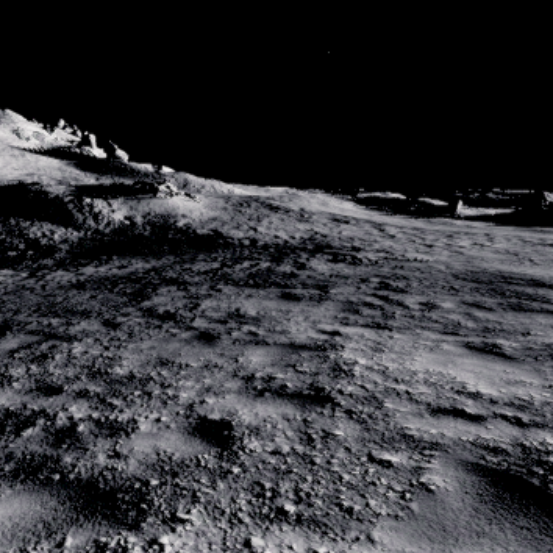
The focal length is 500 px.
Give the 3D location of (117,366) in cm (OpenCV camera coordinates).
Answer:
(-196, 107, 662)

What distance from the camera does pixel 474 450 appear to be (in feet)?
11.6

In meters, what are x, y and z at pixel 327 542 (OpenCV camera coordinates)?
(0.26, 1.29, 2.64)

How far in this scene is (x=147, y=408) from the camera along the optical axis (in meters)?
5.00

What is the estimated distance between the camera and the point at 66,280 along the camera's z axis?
17.1 metres

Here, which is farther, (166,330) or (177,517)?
(166,330)

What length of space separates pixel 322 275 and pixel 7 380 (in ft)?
34.4

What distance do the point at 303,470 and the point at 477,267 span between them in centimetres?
1547

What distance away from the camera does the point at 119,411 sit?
4.96 meters

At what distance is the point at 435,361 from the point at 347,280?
8273 millimetres

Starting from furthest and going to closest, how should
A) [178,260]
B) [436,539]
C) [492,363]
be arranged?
[178,260]
[492,363]
[436,539]

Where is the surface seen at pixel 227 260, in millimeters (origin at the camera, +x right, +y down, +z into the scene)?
(-1981, -801, 21199)

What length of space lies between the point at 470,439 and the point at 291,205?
51190mm

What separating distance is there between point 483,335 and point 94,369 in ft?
19.1

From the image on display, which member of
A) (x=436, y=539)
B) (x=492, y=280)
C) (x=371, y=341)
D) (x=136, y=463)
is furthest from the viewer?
(x=492, y=280)

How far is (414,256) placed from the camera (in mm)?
20436

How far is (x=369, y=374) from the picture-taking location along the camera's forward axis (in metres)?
5.57

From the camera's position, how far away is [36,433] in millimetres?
4520

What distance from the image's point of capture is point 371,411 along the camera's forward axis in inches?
175

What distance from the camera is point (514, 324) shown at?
29.1ft

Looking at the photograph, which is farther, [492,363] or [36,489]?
[492,363]

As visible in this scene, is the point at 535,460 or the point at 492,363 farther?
the point at 492,363

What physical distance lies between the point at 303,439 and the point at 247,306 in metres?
7.07
